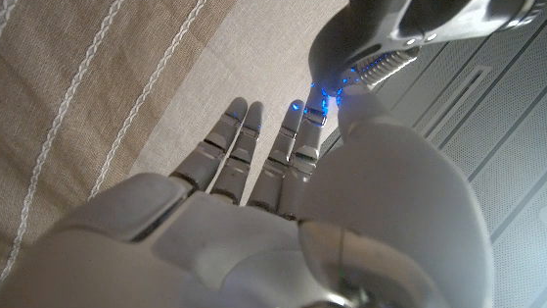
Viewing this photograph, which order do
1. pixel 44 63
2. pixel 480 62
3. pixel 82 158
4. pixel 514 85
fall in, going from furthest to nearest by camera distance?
pixel 480 62
pixel 514 85
pixel 82 158
pixel 44 63

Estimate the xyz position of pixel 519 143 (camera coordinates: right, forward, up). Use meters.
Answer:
(1.251, 1.098, 0.049)

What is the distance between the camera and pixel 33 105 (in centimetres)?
40.8

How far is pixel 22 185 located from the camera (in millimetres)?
461

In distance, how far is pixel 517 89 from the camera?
1143 millimetres

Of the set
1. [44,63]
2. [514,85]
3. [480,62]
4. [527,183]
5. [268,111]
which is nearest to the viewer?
[44,63]

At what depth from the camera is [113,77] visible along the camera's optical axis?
1.449ft

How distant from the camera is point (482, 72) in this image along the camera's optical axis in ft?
4.136

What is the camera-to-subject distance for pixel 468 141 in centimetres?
122.8

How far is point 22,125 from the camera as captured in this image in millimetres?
415

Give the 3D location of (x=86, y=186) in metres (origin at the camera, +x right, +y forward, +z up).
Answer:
(-0.432, 0.513, -0.070)

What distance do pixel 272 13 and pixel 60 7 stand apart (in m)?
0.387

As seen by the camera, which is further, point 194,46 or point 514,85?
point 514,85

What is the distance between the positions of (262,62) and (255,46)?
39 mm

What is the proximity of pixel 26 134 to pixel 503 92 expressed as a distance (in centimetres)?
189.6

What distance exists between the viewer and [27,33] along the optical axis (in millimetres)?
367

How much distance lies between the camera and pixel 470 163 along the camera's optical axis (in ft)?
3.950

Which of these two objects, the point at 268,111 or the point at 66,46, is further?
the point at 268,111

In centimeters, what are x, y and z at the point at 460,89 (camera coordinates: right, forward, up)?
(113.2, 131.0, 35.9)

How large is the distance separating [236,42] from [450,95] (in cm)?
143.8

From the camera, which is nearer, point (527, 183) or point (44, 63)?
point (44, 63)

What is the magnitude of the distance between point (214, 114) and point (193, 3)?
0.223m

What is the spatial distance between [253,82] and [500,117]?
140.1 cm
